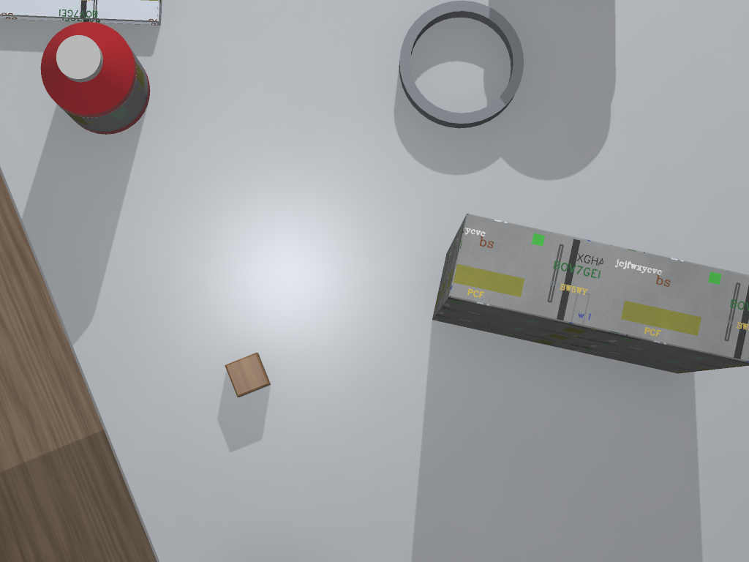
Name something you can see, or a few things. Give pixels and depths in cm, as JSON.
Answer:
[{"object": "bottle", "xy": [95, 77], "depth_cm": 135.6}, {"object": "box", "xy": [594, 298], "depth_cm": 116.7}]

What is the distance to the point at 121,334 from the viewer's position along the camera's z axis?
1.47m

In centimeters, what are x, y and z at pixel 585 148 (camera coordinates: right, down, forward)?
(15.8, -9.9, 148.1)

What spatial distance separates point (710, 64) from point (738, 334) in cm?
37.5

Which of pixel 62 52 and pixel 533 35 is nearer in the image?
pixel 62 52

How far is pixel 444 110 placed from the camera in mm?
1458

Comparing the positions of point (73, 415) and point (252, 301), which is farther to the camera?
point (73, 415)

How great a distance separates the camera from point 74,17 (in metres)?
1.47

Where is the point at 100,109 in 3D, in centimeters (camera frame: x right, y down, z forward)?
(-19.1, -11.9, 137.8)

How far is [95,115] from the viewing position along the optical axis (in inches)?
54.56

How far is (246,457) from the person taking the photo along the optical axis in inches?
57.69

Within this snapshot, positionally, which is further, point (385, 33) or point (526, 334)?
point (385, 33)

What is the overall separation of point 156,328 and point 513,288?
1.283 ft

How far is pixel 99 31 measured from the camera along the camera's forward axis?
1.37 m

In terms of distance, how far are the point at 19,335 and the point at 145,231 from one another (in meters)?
0.95

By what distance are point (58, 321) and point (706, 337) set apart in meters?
1.35

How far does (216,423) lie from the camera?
57.75 inches

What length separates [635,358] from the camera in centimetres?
138.5
